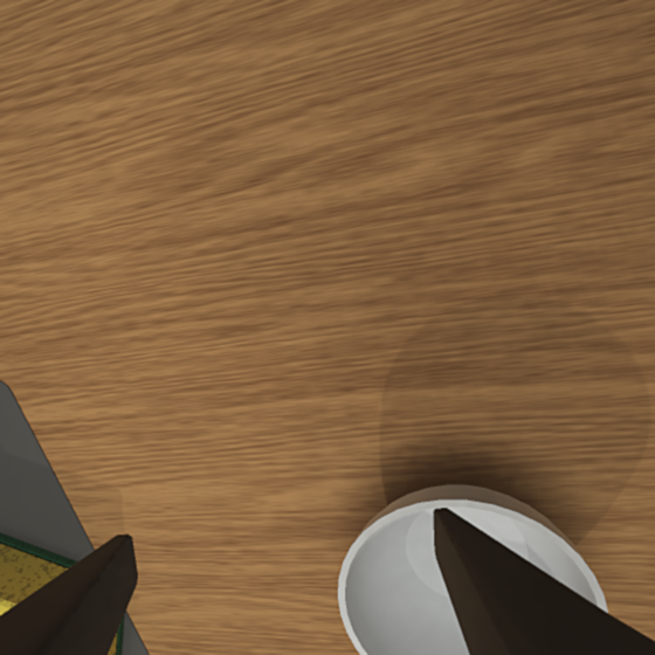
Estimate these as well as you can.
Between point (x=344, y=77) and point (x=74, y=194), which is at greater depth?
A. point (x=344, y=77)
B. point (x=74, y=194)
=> B
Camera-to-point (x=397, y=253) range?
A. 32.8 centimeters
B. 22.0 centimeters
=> B
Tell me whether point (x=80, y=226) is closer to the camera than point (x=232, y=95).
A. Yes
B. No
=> B
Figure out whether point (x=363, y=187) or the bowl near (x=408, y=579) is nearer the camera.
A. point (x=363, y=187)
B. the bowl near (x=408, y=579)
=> A
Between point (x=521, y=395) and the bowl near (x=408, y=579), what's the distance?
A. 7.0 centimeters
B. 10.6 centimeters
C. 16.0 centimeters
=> B
